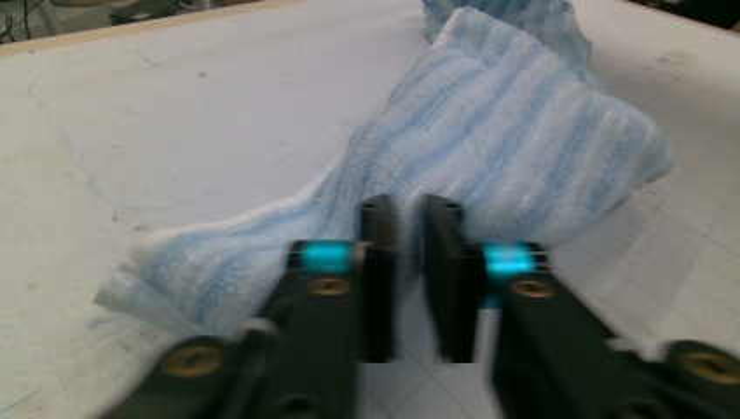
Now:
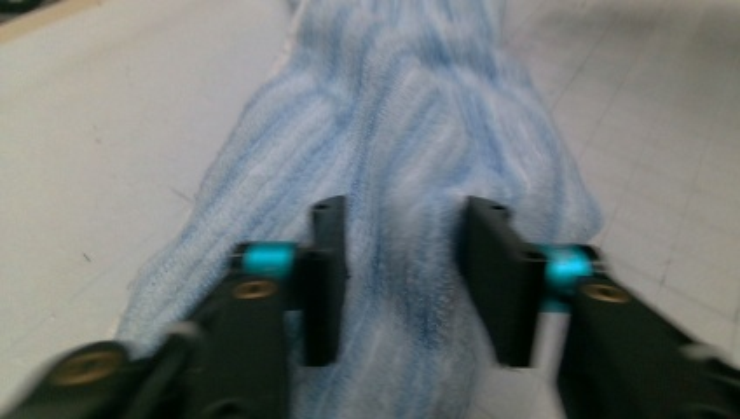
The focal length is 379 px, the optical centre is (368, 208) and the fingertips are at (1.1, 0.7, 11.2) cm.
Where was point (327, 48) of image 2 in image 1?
[476, 37]
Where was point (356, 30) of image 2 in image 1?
[500, 31]
